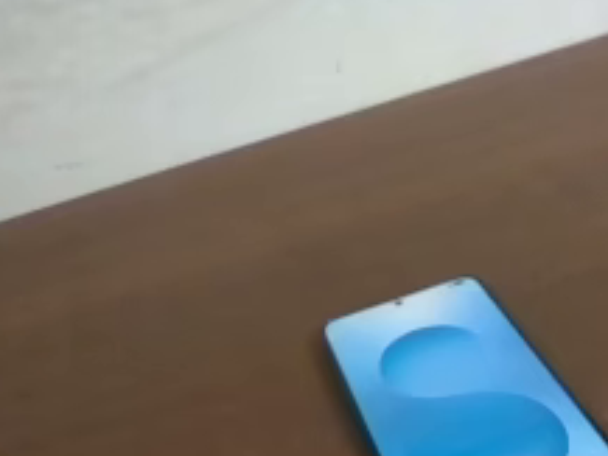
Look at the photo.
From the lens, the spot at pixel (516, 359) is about 366 millimetres away.
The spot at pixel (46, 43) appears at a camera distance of 576 millimetres.
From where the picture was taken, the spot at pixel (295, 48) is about 614 millimetres away.
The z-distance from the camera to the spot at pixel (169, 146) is 625 millimetres.
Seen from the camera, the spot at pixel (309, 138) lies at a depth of 622 millimetres.
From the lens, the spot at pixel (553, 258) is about 436 millimetres away.
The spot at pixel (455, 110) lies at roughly 603 millimetres from the camera.
